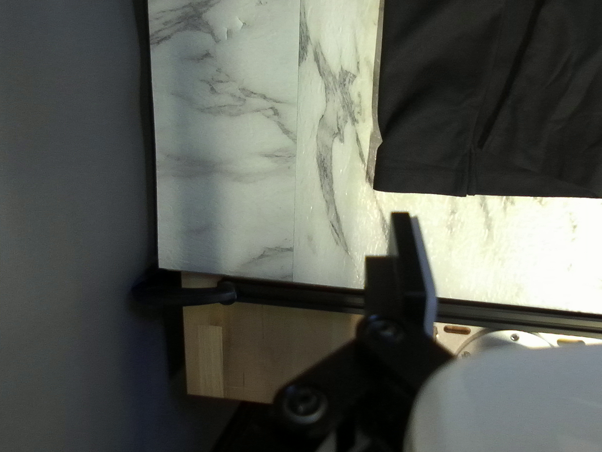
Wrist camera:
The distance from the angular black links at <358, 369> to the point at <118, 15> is 51 cm.
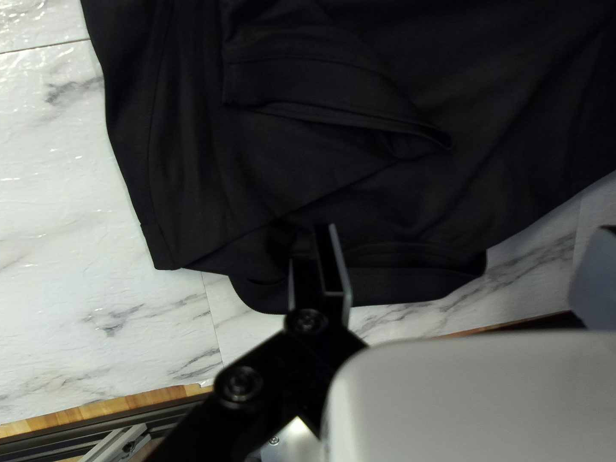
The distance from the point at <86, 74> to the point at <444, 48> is 23 cm.
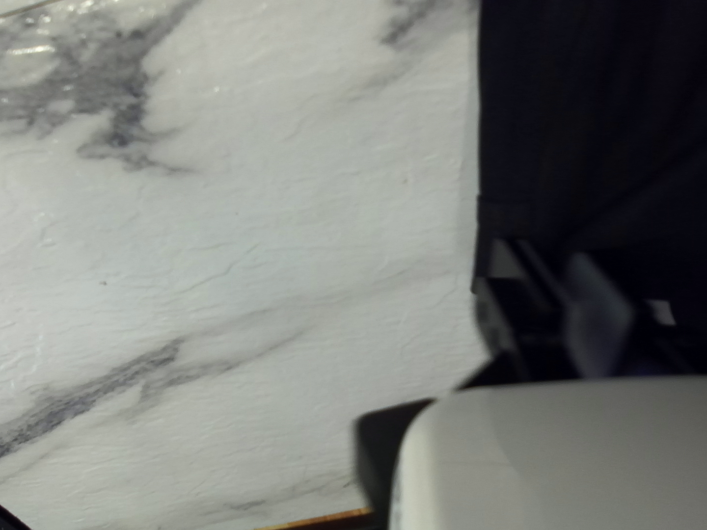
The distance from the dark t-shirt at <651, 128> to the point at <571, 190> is 3 cm.
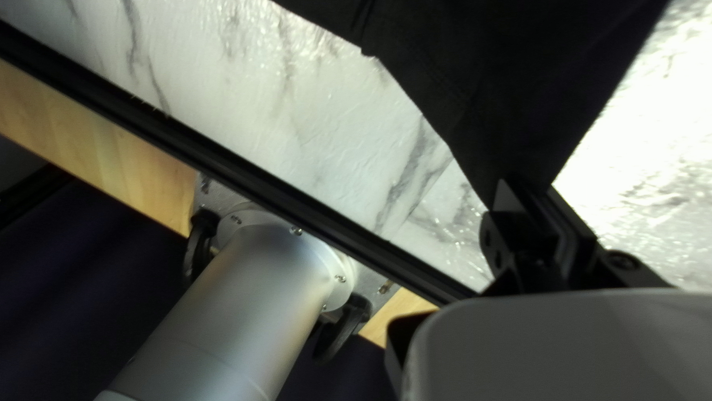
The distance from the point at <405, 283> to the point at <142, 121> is 22 cm.
